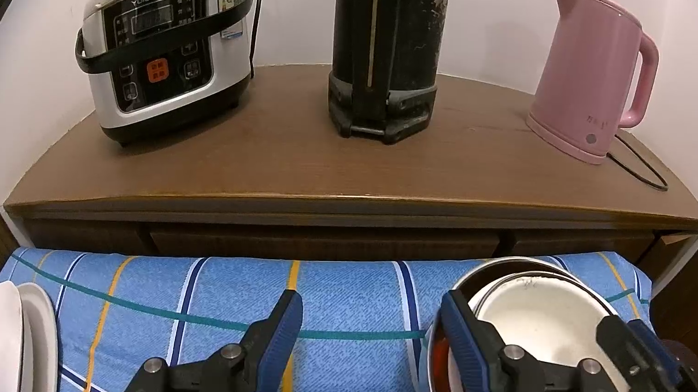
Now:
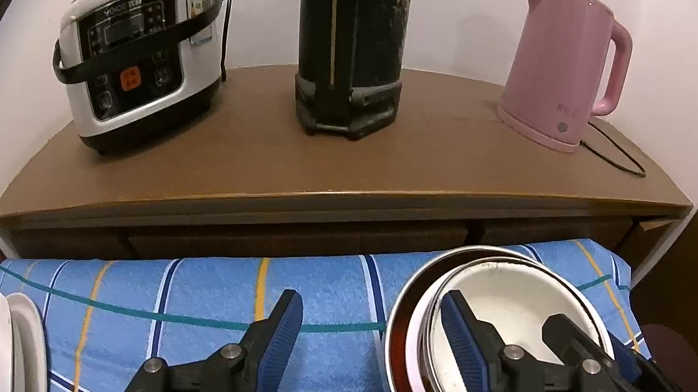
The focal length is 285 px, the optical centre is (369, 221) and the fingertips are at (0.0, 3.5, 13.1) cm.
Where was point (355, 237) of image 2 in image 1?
[388, 244]
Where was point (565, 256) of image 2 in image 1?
[592, 268]
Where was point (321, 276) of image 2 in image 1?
[354, 282]
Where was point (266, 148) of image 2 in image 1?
[299, 148]
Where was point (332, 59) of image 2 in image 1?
[371, 60]
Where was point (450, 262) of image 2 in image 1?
[491, 272]
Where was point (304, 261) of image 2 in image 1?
[337, 266]
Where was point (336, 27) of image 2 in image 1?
[376, 29]
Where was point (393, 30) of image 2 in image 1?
[430, 34]
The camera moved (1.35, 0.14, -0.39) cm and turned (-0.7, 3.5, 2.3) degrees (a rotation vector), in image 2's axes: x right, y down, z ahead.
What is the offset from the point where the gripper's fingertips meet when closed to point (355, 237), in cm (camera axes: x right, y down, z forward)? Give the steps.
In image 1: (388, 244)
Lens distortion: small
With the camera's turn undone = (388, 244) rotated by (0.7, -3.5, -2.3) degrees = (371, 240)
Disparity in x = 371 - 355 = 16 px
Pixels from centre = 371 - 369 = 2 px
Depth = (focal length * move right - pixels from centre * move ahead) / disparity = (285 * 1.35 - 2 * (-0.39)) / 16 = (384.75 - (-0.78)) / 16 = 385.53 / 16 = 24.1 cm
Right of the camera = (x - centre x) * depth / focal length = (355 - 369) * 24.1 / 285 = -1.2 cm
Down from the camera = (y - centre y) * depth / focal length = (237 - 221) * 24.1 / 285 = 1.4 cm
From the fingertips = (right, down, depth) - fingertips = (-1.2, 1.4, 24.1) - (0.0, 3.5, 13.1) = (-1.2, -2.1, 11.0) cm
Between the fingers? no
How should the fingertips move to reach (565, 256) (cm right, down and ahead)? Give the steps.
In image 1: (592, 268)
Lens distortion: too large to triangulate
Estimated depth: about 24.0 cm
Right of the camera: about 20.1 cm
Down from the camera: about 3.5 cm
From the fingertips = (right, down, depth) - fingertips = (20.1, 3.5, 24.0) - (0.0, 3.5, 13.1) = (20.1, 0.0, 10.9) cm
Between the fingers? no
